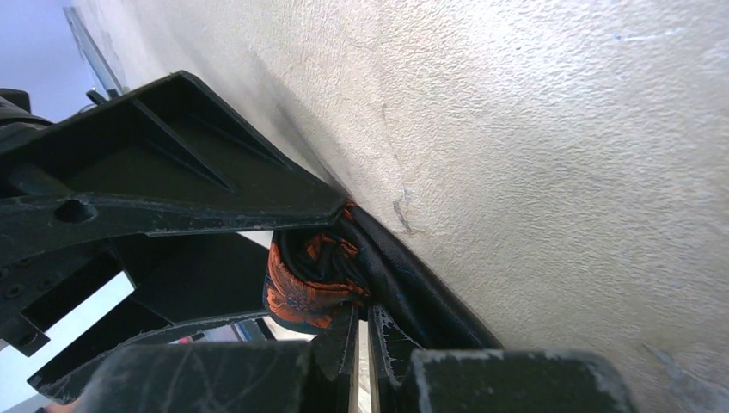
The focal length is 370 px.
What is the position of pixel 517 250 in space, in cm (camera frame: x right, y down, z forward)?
(3.6, 1.0, 9.1)

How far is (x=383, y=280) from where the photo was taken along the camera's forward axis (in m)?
0.131

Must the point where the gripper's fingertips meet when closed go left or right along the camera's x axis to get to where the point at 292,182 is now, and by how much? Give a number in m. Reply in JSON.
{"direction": "left", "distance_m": 0.027}

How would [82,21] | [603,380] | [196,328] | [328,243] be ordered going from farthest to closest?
[82,21] > [196,328] > [328,243] > [603,380]

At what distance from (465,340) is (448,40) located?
0.274ft

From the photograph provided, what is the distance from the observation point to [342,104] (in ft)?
0.410

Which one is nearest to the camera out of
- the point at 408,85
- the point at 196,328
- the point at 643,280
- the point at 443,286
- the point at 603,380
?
the point at 603,380

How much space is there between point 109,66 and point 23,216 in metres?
0.549

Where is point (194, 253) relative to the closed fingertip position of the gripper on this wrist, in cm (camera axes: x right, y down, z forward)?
(-8.7, -1.5, 4.1)

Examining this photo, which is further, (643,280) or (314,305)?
(314,305)

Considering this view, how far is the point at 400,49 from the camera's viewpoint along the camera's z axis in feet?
0.316

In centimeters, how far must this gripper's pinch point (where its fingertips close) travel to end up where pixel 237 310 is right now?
6.3

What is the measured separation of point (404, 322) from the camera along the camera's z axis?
0.126m

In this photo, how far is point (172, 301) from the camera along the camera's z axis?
0.170m

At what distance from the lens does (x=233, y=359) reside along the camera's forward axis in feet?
0.110

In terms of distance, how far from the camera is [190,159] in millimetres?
129

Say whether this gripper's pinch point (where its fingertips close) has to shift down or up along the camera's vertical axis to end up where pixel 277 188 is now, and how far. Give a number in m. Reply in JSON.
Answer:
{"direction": "up", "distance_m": 0.044}

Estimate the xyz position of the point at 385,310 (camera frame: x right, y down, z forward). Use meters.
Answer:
(0.005, 0.034, 0.128)

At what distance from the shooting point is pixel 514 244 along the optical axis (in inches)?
3.59

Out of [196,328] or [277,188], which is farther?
[196,328]

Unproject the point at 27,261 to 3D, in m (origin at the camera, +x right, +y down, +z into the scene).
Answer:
(-0.119, 0.017, 0.128)

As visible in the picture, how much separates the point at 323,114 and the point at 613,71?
0.095 meters

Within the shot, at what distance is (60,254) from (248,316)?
0.244 feet

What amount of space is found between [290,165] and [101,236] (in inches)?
2.52

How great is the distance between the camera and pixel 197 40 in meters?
0.208

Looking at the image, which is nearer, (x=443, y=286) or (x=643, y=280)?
(x=643, y=280)

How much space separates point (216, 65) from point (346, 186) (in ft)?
0.384
